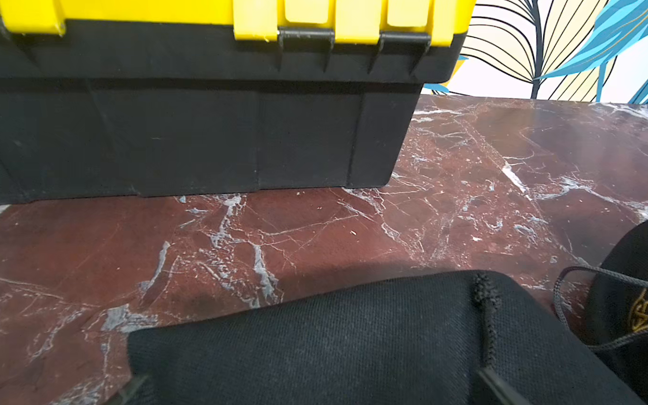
Check whether the distance from the camera to the surface at (52,281) exceeds 0.4 metres. Answer: no
Check whether the distance from the camera to the surface at (348,275) exceeds 0.31 metres. Answer: no
Check whether the distance from the camera to the surface at (4,83) exceeds 0.4 metres. Answer: no
